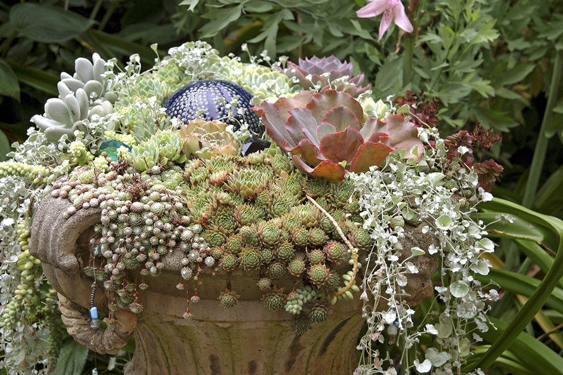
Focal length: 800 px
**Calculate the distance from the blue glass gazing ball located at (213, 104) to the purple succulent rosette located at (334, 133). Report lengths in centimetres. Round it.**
19 centimetres.

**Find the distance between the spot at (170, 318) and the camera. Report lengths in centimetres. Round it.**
85 centimetres.

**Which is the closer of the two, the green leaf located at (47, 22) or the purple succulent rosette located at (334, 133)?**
The purple succulent rosette.

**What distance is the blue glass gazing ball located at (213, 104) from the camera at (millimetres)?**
982 millimetres.

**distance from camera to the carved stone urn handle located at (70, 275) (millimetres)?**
848 millimetres.

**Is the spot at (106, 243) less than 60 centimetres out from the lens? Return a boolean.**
False

